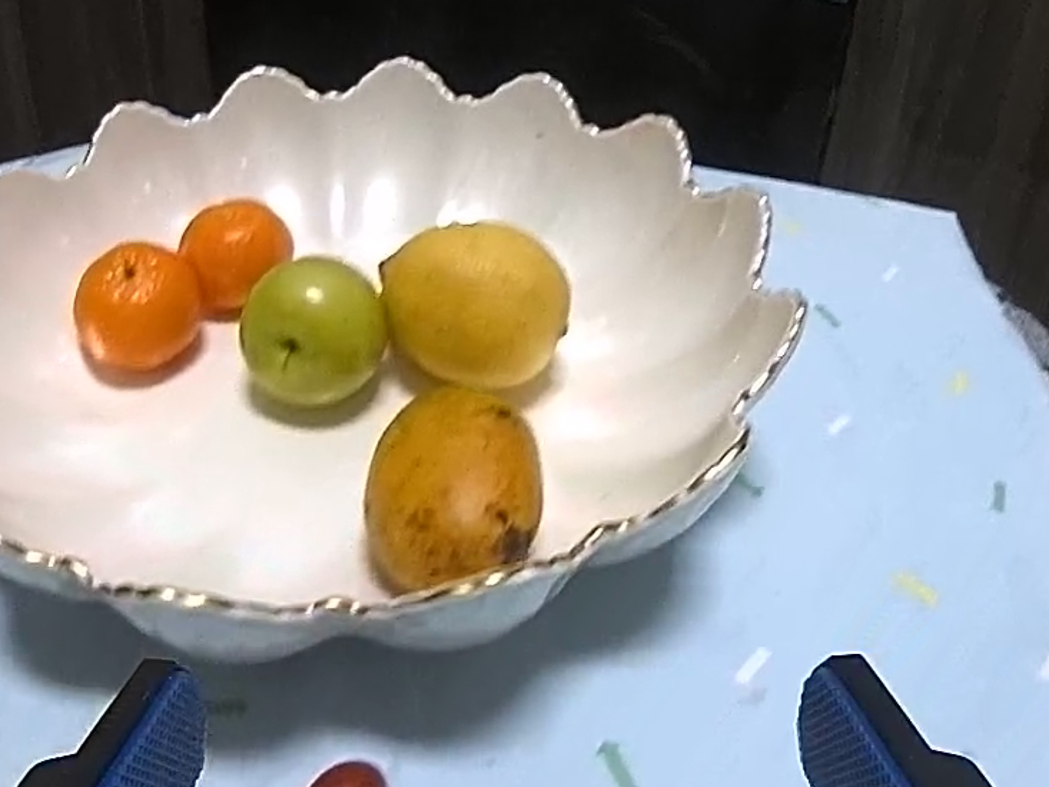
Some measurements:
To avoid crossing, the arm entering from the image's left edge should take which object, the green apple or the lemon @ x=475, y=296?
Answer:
the green apple
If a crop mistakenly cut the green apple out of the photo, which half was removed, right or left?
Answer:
left
